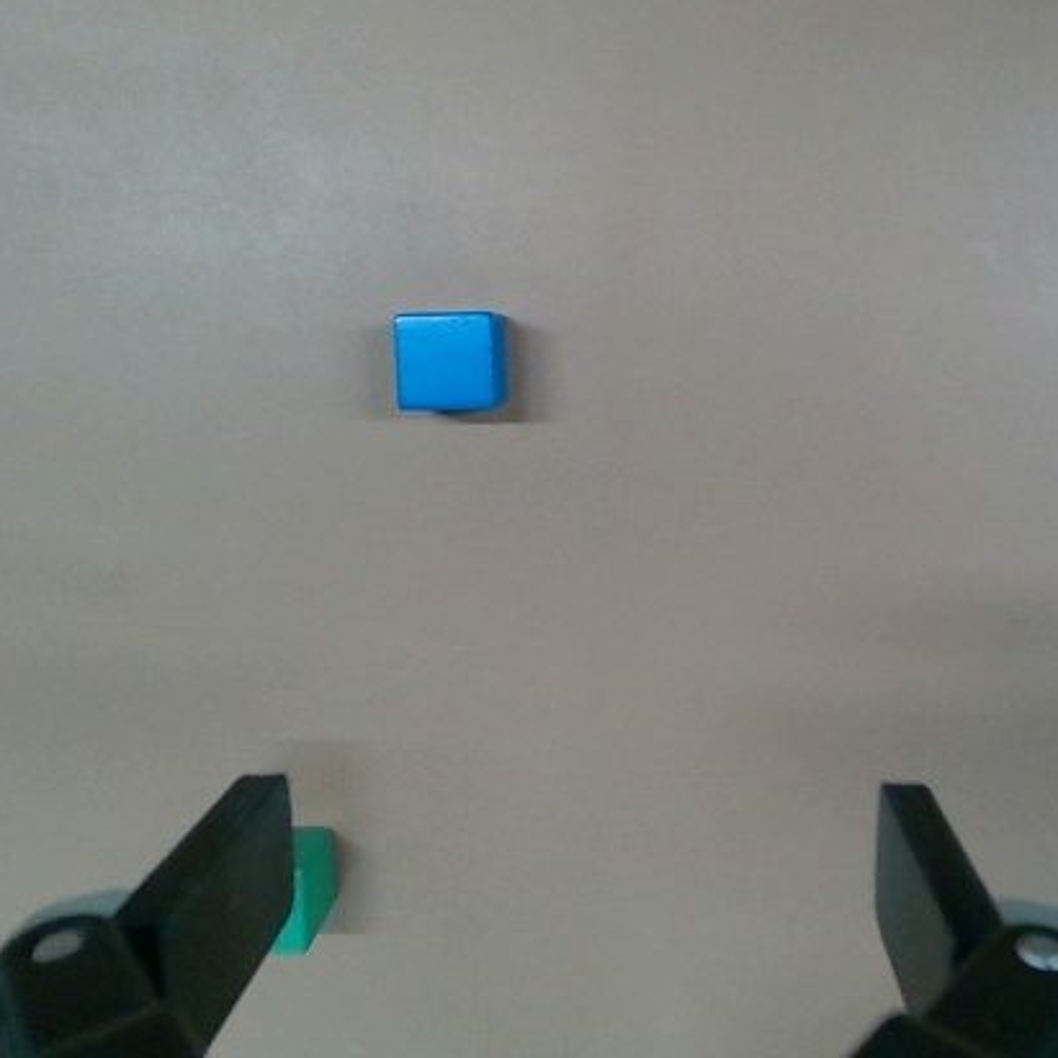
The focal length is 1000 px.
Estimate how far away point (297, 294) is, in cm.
55.2
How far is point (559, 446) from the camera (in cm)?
56.2
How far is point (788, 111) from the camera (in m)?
0.55
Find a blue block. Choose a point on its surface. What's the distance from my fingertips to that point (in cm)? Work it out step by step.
Where the fingertips would meet: at (594, 806), depth ≈ 16.4 cm
Blue block: at (451, 351), depth ≈ 51.3 cm
Ahead = object depth - fingertip depth = 51.3 - 16.4 = 34.9 cm
Right of the fingertips ≈ -9.6 cm
Down from the fingertips ≈ -10.7 cm
Total distance = √(ahead² + right² + down²) = √(34.9² + (-9.6)² + (-10.7)²) = 37.7 cm
